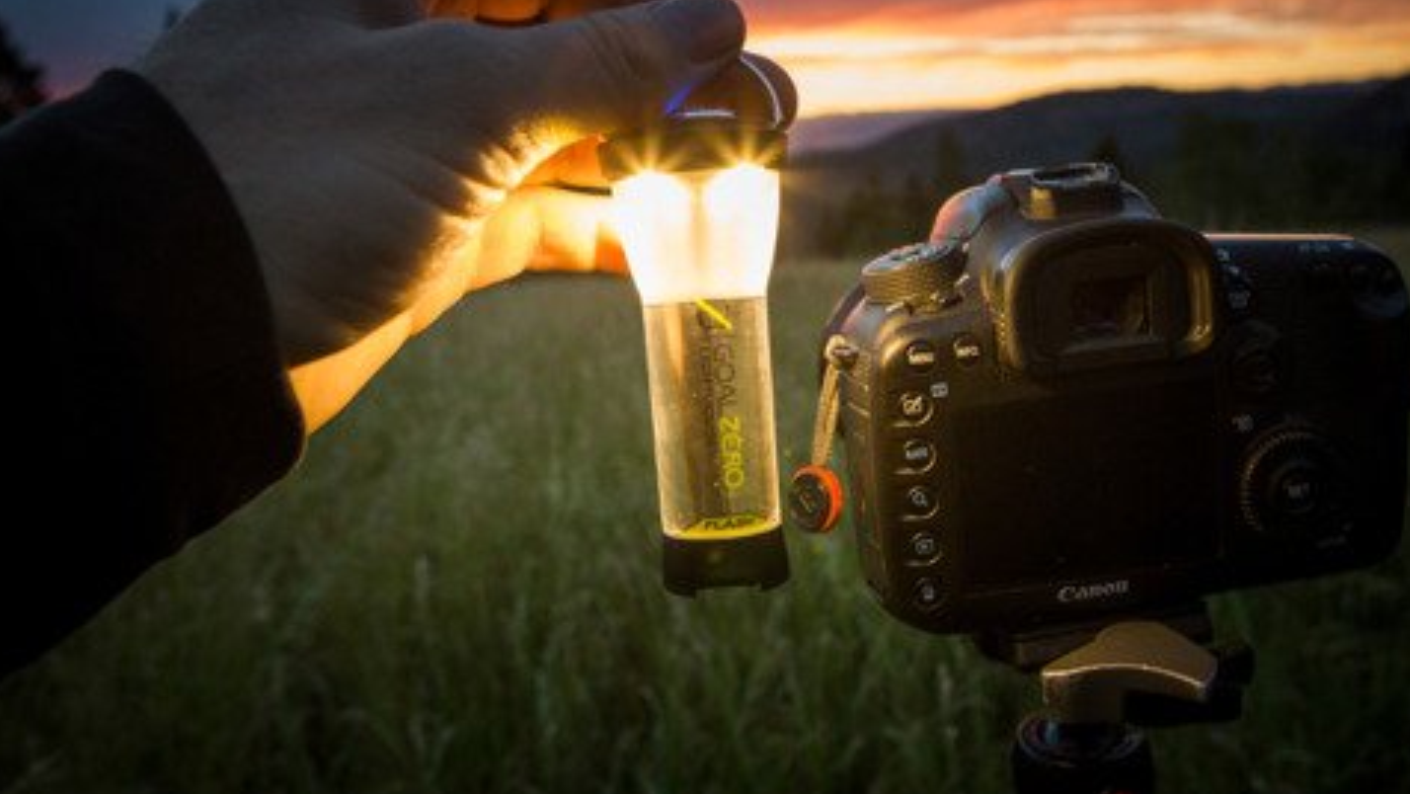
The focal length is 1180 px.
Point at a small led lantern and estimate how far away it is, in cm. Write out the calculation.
Position in the image: (706, 333)
Opposite edges: (694, 108), (724, 582)
Apparent size = √((724 - 694)² + (582 - 108)²) = 475 px
Real size ≈ 11.7 cm
Distance = focal length · real size / apparent size = 1180 · 11.7 / 475 = 29.1 cm
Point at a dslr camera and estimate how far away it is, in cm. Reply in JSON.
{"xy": [1115, 407], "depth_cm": 28.7}
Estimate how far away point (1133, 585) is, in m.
0.293
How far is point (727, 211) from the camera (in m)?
0.282
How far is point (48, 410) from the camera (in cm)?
23.5
